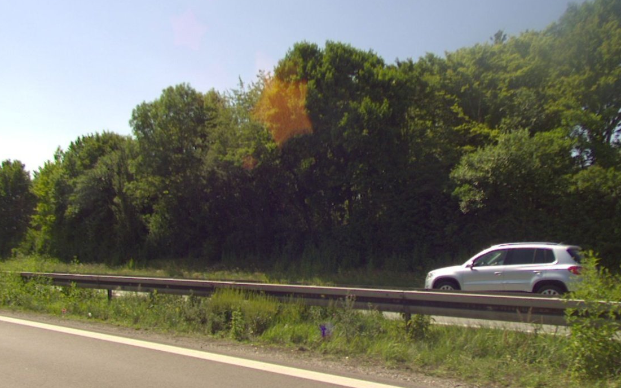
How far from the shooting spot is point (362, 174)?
111 feet

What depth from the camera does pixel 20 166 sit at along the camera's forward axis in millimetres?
72020

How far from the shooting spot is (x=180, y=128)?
145 ft

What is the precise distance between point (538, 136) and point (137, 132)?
30.5 m

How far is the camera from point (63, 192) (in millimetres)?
57102

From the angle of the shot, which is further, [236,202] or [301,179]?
[236,202]

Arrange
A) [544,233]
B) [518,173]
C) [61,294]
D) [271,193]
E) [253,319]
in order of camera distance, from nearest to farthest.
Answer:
[253,319]
[61,294]
[544,233]
[518,173]
[271,193]

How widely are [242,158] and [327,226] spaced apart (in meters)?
7.27

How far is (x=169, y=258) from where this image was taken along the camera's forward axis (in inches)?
1815

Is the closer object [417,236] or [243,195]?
[417,236]

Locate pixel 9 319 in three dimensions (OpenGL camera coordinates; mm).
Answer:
(-6437, -2594, -11543)

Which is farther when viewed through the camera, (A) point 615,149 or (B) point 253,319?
(A) point 615,149

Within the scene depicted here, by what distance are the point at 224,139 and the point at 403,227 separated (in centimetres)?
1420

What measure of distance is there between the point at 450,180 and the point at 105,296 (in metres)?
23.4

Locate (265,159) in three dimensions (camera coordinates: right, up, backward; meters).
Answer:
(-3.00, 2.17, -37.20)

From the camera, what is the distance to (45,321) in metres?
10.9

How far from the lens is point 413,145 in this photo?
3545 cm

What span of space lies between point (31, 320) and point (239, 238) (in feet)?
98.3

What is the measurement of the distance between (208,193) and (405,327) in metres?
32.6

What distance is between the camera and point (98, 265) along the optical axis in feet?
169

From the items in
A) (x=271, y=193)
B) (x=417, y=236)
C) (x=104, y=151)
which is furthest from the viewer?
(x=104, y=151)

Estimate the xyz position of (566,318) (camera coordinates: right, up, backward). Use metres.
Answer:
(2.93, -1.40, -6.54)

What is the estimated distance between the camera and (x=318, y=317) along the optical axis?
29.5 ft
